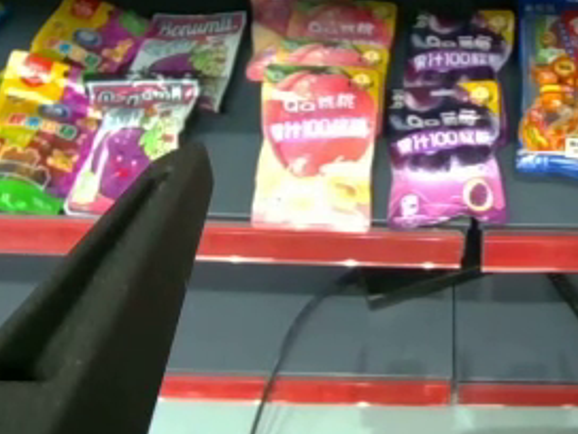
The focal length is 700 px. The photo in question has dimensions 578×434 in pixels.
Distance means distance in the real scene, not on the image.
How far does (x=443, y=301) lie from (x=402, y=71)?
1.381 feet

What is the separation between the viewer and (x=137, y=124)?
2.275ft

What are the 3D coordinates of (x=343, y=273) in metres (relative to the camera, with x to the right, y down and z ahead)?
(0.085, 0.084, 1.039)

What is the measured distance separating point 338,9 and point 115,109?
251 millimetres

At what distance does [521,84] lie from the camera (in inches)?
25.57

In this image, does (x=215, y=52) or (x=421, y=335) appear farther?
(x=421, y=335)

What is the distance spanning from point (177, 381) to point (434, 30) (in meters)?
0.61

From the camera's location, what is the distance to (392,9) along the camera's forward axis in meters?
0.74

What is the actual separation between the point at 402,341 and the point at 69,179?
51.3 centimetres

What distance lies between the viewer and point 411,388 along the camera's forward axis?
3.174 feet

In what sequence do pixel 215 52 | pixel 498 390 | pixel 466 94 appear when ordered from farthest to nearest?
pixel 498 390
pixel 215 52
pixel 466 94

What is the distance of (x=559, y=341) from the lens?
37.53 inches

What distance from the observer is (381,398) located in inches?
38.77

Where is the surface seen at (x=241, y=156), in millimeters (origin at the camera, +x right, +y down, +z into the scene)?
(-42, -58, 691)

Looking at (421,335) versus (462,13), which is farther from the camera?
(421,335)

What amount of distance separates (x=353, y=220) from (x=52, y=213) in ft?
0.91

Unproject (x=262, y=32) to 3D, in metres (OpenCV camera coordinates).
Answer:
(-0.025, -0.197, 0.761)

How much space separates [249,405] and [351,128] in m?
0.57

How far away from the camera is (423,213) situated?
2.036ft

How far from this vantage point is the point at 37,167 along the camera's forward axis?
0.70 meters

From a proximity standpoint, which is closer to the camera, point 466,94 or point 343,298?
point 466,94

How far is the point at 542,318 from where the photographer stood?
0.97 m

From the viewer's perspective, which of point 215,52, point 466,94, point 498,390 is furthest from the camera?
point 498,390
